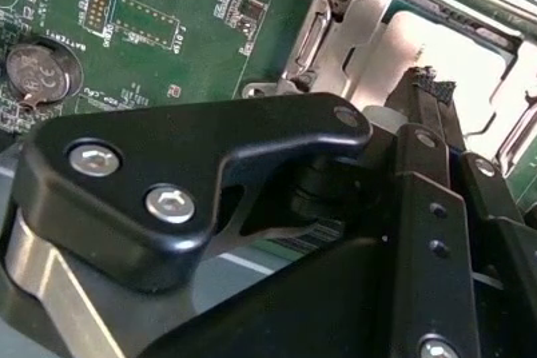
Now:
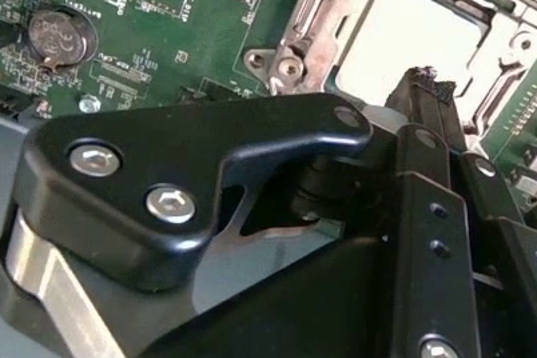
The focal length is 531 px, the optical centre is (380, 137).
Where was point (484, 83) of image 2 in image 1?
[508, 118]
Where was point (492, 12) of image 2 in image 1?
[518, 40]
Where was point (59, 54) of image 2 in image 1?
[40, 90]
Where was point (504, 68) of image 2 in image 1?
[531, 101]
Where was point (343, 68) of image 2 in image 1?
hidden
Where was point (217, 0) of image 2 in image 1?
[211, 30]
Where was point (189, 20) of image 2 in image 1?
[181, 52]
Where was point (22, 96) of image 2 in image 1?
[3, 135]
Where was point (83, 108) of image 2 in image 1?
hidden
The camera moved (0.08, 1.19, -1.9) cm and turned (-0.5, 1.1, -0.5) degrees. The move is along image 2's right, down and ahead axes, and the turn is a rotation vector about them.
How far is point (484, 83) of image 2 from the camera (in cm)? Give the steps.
Match in image 1: (508, 118)
Lens distortion: small
With the camera's turn undone = (508, 118) rotated by (0.5, -1.1, 0.5) degrees = (497, 115)
Parallax in y = 115 - 83 = 32 px
Pixels from centre = 115 - 137 = -22 px
Depth = (focal length × move down - pixels from centre × move ahead) / parallax = (531 × 1.19 - (-22) × (-1.9)) / 32 = (631.89 - 41.8) / 32 = 590.09 / 32 = 18.4 cm
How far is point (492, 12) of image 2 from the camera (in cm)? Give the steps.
Match in image 1: (518, 40)
Lens distortion: small
With the camera's turn undone = (518, 40) rotated by (0.5, -1.1, 0.5) degrees = (508, 37)
Parallax in y = 37 - 12 = 25 px
Pixels from centre = 37 - 137 = -100 px
Depth = (focal length × move down - pixels from centre × move ahead) / parallax = (531 × 1.19 - (-100) × (-1.9)) / 25 = (631.89 - 190) / 25 = 441.89 / 25 = 17.7 cm
